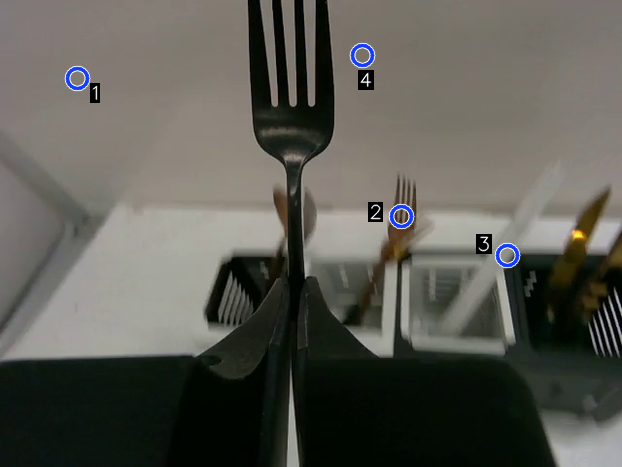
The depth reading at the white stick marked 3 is 32.0 centimeters.
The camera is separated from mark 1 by 49.1 centimeters.
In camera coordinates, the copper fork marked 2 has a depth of 34.5 centimeters.
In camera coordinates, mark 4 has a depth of 39.2 centimeters.
